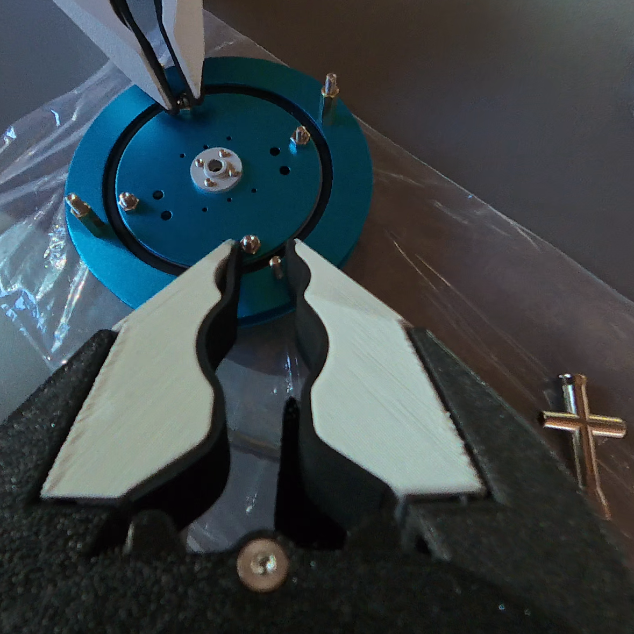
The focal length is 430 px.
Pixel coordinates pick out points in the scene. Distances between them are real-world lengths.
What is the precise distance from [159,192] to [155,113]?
0.040 m

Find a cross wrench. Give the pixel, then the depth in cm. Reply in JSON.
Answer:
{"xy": [582, 427], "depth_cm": 16.2}

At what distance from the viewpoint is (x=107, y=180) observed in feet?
0.532

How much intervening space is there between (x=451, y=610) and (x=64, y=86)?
10.14 inches

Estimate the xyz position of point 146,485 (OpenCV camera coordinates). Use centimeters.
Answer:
(-2.6, 2.5, 6.4)

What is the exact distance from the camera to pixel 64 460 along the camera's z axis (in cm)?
6.5

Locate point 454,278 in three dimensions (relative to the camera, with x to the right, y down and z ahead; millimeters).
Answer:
(54, -17, 182)

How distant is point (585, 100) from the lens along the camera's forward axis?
21.2cm

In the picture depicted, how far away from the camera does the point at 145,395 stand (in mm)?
77

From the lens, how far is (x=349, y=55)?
216mm

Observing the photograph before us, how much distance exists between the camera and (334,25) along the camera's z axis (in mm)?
221

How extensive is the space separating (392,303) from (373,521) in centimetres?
12.2

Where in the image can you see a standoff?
(276, 266)

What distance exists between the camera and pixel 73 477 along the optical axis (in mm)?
63

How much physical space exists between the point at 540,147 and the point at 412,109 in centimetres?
5.9

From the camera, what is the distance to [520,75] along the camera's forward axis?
0.215 metres
